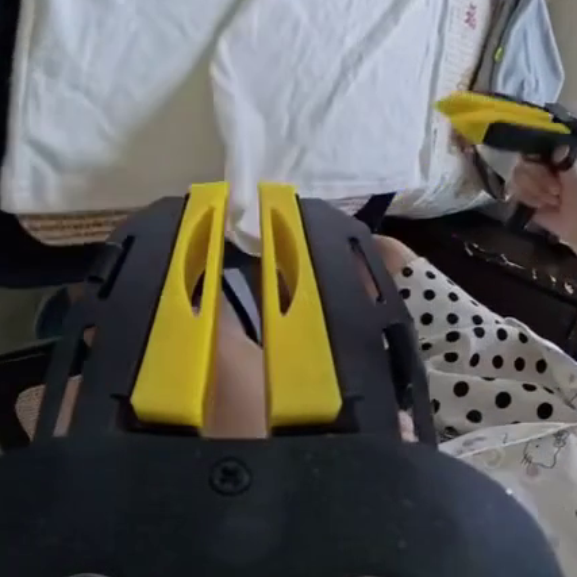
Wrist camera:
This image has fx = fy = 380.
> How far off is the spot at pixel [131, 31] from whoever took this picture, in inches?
About 8.2 inches.
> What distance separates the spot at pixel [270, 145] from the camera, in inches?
About 14.0 inches.
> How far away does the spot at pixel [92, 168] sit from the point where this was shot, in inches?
About 9.7 inches.
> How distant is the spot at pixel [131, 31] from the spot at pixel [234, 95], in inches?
About 4.3 inches.
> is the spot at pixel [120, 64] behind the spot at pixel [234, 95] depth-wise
No.
